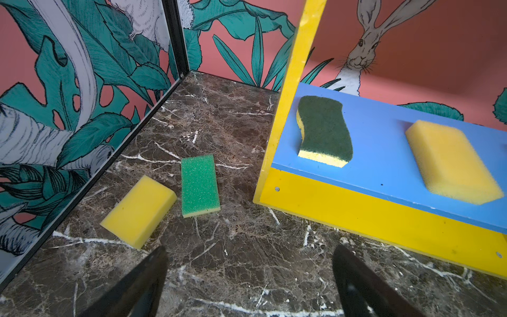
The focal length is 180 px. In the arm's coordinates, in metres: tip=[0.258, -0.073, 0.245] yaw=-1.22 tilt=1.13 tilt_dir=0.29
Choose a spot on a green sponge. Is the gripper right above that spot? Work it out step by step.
Green sponge: pixel (199, 185)
Where the gripper would land: (228, 286)
Offset right in the image: about -0.066 m
Offset up in the image: about 0.152 m
Image right, in the arm's axes = (cos(yaw), sin(yaw)) = (cos(-1.22), sin(-1.22)) = (0.344, -0.939)
Image up, in the arm's axes = (-sin(yaw), cos(yaw)) = (0.939, 0.344)
Move = offset right * image right + offset up * image up = -0.066 * (0.344, -0.939) + 0.152 * (0.939, 0.344) = (0.120, 0.114) m
Goal = tip + move = (0.258, -0.073) + (0.120, 0.114) = (0.378, 0.041) m
Length of the move = sqrt(0.120^2 + 0.114^2) = 0.166 m
Lined up (within 0.02 m)? 0.166 >= 0.02, so no
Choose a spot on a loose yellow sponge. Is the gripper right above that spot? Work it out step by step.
Loose yellow sponge: pixel (139, 211)
Where the gripper would land: (228, 286)
Offset right in the image: about -0.159 m
Offset up in the image: about 0.098 m
Image right, in the arm's axes = (cos(yaw), sin(yaw)) = (cos(-1.22), sin(-1.22)) = (0.344, -0.939)
Image up, in the arm's axes = (-sin(yaw), cos(yaw)) = (0.939, 0.344)
Move = offset right * image right + offset up * image up = -0.159 * (0.344, -0.939) + 0.098 * (0.939, 0.344) = (0.037, 0.183) m
Goal = tip + move = (0.258, -0.073) + (0.037, 0.183) = (0.295, 0.110) m
Length of the move = sqrt(0.037^2 + 0.183^2) = 0.187 m
Lined up (within 0.02 m)? 0.187 >= 0.02, so no
